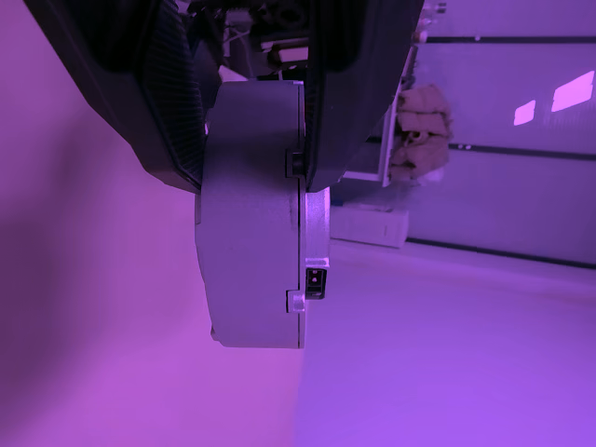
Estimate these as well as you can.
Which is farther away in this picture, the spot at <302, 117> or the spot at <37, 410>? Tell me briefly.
Farther: the spot at <37, 410>

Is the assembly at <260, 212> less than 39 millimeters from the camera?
No.

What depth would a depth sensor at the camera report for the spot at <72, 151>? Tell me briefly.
It's about 171 millimeters away.

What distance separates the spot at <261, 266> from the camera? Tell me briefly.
That's 96 millimeters.

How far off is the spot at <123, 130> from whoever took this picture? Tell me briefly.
The camera is 69 millimeters from the spot at <123, 130>.

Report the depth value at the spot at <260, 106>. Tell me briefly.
I'd say 99 millimeters.

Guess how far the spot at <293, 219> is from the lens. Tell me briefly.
I'd estimate 92 millimeters.

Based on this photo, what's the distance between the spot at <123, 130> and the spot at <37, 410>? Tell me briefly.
I get 169 millimeters.

